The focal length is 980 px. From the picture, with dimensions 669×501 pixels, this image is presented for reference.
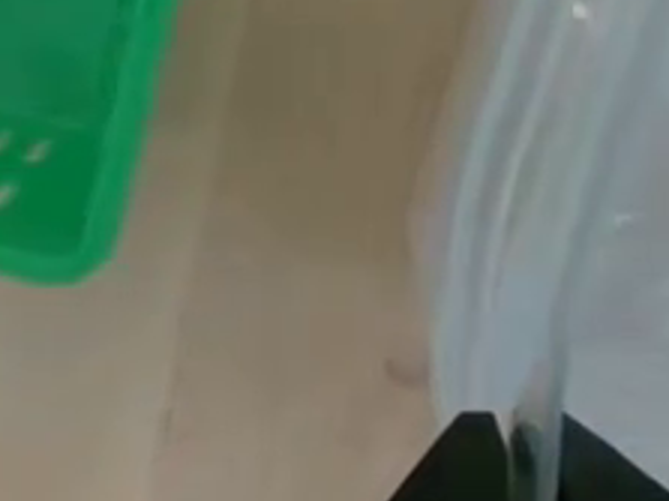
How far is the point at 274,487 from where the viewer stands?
0.726 feet

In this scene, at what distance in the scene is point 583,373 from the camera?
0.205 m

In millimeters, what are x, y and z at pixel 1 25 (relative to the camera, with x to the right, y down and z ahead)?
(-63, -43, 193)

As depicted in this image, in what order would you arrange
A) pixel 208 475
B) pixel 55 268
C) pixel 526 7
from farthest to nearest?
pixel 208 475
pixel 526 7
pixel 55 268

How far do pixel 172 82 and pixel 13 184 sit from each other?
0.045 m

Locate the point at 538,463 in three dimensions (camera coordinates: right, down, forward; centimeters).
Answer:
(1.9, 2.0, 9.0)

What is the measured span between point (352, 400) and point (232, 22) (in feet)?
0.278

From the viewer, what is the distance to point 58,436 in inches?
8.47

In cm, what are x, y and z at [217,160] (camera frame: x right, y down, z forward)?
(-2.4, -1.8, 20.6)

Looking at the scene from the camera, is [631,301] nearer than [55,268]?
No

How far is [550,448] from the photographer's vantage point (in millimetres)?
92

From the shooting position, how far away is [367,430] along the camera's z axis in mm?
220

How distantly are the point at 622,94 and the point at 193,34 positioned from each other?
0.087 meters

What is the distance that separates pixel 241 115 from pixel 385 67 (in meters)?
0.031

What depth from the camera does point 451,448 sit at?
0.307 feet

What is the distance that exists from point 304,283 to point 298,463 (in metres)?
0.042

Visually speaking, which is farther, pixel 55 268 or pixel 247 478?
pixel 247 478

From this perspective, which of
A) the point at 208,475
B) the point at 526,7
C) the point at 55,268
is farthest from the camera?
the point at 208,475

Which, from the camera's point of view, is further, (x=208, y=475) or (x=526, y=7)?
(x=208, y=475)

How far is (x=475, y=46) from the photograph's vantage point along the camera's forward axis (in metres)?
0.202

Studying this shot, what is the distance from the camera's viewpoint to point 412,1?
202mm

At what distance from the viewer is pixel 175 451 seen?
0.714ft

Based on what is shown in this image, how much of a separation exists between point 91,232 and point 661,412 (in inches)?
5.08
